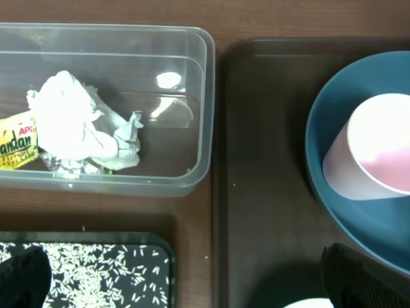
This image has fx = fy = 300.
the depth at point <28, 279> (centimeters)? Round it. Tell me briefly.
Relative to the camera, point <28, 279> sits at a depth of 8 centimeters.
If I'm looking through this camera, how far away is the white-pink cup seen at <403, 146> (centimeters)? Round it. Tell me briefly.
The white-pink cup seen at <403, 146> has a depth from the camera of 26 centimeters.
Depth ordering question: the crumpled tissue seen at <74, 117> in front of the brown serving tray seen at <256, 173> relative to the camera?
Yes
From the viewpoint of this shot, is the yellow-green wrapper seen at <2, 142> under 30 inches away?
Yes
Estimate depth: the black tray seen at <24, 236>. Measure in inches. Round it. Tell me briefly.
The range from the camera to the black tray seen at <24, 236> is 11 inches.
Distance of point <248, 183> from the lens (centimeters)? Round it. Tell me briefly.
Along the camera's viewing axis, point <248, 183> is 30 centimeters out.
